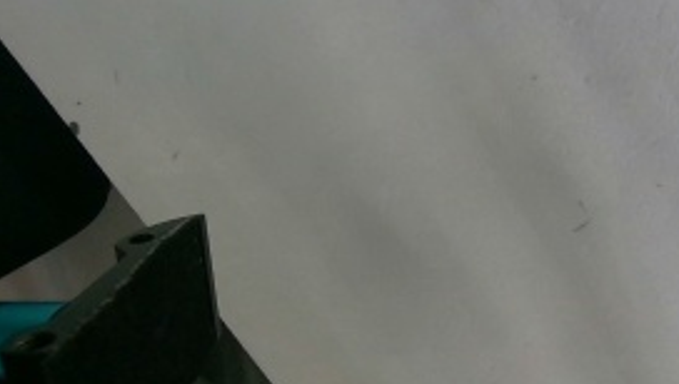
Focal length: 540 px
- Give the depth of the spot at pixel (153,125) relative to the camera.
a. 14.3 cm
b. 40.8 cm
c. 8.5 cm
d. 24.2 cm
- a.
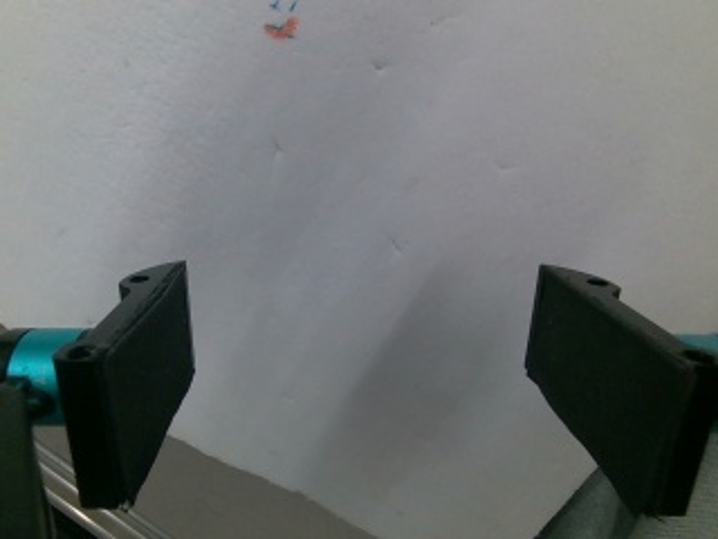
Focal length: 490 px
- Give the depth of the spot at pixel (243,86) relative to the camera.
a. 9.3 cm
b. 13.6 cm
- b.
